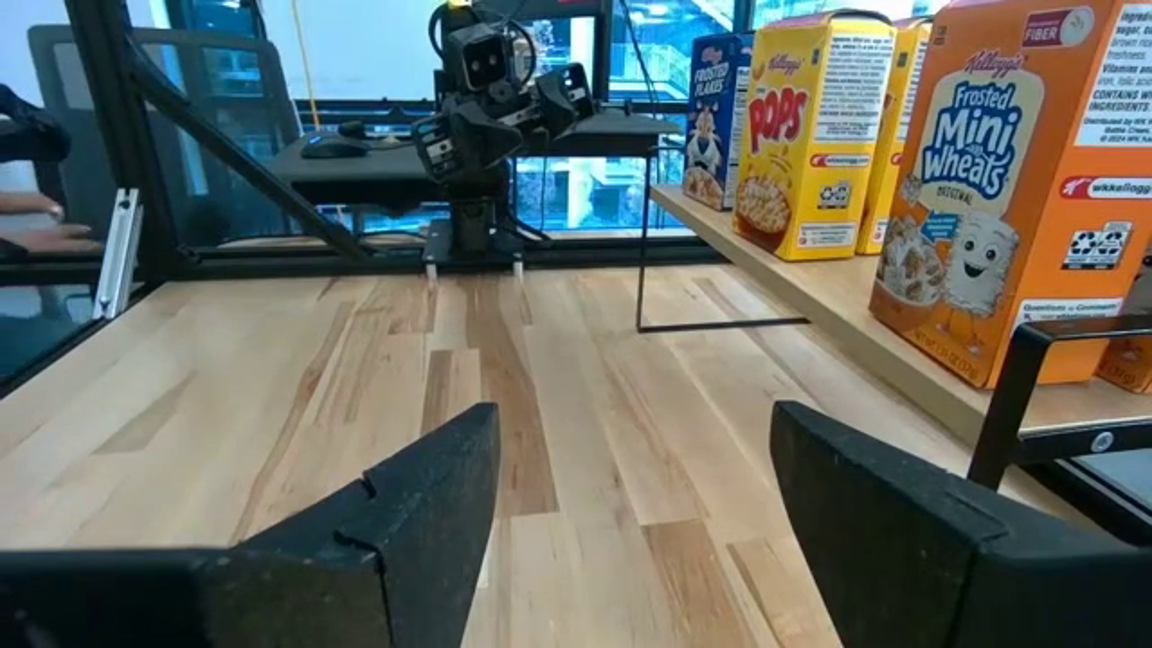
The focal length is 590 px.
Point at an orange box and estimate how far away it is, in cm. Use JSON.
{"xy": [1021, 206], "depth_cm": 17.9}
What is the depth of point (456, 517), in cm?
8.1
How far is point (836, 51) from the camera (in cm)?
28.2
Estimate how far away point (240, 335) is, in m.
0.56
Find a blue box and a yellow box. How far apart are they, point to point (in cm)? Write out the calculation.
Blue box: at (722, 53), depth ≈ 42.7 cm
Yellow box: at (821, 56), depth ≈ 28.2 cm
Gap across the image ≈ 7.1 cm
Depth gap = 42.7 - 28.2 = 14.5 cm
Total distance = √(gap across the image² + depth gap²) = √(7.1² + 14.5²) = 16.1 cm
